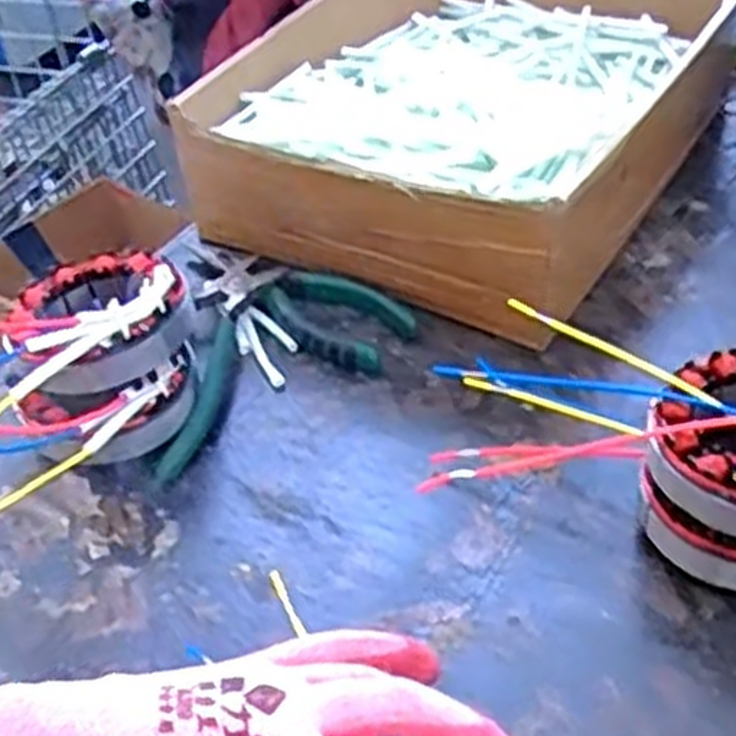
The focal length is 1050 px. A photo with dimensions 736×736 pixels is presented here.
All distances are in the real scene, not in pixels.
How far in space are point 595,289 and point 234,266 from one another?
0.201 meters

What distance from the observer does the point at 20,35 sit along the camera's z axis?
1424 mm

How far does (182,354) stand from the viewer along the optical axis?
0.506 meters

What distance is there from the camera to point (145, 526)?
476mm

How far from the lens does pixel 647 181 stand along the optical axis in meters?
0.606

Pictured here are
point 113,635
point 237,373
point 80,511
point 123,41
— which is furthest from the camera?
point 123,41

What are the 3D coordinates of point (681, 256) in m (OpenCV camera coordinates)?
(0.181, -0.065, 0.605)

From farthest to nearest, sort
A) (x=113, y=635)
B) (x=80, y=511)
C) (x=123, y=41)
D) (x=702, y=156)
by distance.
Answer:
(x=123, y=41) > (x=702, y=156) > (x=80, y=511) > (x=113, y=635)

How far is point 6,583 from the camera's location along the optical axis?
45.8cm

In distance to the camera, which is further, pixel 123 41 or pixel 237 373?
pixel 123 41

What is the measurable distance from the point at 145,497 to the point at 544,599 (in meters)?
0.188

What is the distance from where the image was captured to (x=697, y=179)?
0.656 metres

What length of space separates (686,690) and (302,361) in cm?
25.1

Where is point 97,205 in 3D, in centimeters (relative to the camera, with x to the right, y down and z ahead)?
(-32.0, -19.2, 124.0)

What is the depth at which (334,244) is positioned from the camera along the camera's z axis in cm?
58.3

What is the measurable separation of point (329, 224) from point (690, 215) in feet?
0.737

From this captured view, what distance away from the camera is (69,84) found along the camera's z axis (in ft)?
4.337

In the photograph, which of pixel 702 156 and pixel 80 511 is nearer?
pixel 80 511

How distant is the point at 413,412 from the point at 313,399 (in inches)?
2.01

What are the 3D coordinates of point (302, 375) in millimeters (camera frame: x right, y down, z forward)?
(-34, 4, 545)

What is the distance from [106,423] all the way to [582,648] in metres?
0.226

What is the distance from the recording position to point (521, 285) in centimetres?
52.4
